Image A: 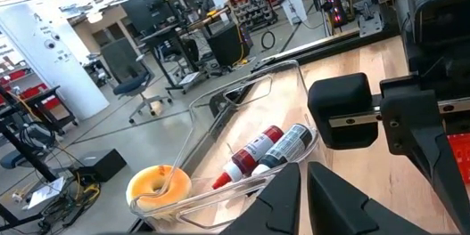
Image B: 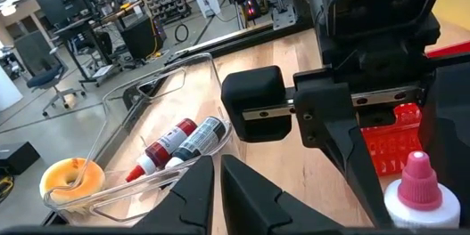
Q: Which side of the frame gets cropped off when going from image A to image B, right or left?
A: left
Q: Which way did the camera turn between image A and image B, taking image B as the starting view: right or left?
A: left
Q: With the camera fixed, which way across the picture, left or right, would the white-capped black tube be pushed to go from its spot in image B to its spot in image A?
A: right
